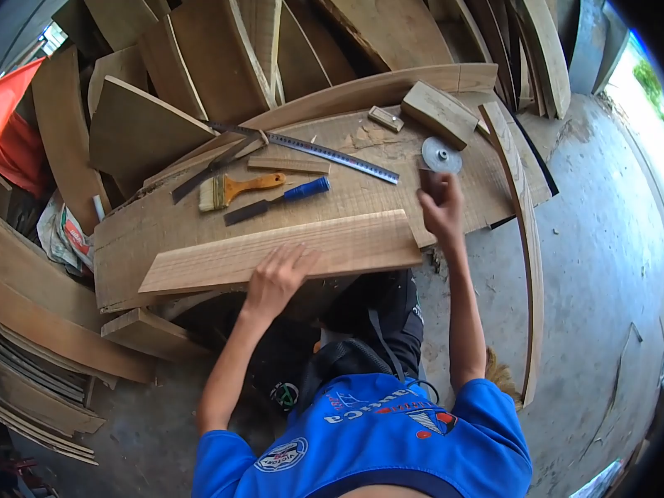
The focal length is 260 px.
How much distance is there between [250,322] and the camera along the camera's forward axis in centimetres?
34.5

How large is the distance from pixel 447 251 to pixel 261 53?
1.754 feet

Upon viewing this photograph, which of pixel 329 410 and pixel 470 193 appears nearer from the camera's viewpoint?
pixel 329 410

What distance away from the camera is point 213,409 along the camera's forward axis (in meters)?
0.287

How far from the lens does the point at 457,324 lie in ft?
1.113

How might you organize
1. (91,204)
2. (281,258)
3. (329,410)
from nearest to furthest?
(329,410), (281,258), (91,204)

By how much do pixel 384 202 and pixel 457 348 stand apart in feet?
0.958

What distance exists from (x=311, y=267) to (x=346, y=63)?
53.3 cm

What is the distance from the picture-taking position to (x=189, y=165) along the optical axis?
51.1 centimetres

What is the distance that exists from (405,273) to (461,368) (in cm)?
30.8

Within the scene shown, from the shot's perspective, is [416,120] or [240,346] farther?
[416,120]

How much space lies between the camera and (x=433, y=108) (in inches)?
18.35

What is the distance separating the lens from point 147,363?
26.33 inches

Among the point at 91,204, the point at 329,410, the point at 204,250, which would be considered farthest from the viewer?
the point at 91,204

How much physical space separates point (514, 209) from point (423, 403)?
45.9 centimetres

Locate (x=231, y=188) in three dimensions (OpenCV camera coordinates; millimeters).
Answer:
(-201, -124, 481)

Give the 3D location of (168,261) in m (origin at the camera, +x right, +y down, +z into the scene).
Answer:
(-0.323, 0.025, 0.434)

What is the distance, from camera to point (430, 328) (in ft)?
2.283

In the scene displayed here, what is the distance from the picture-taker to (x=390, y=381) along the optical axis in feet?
1.205

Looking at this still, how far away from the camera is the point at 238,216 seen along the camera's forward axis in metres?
0.478

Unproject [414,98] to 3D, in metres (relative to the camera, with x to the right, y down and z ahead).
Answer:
(0.188, -0.326, 0.469)

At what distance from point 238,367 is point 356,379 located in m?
0.199

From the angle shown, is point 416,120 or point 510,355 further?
point 510,355
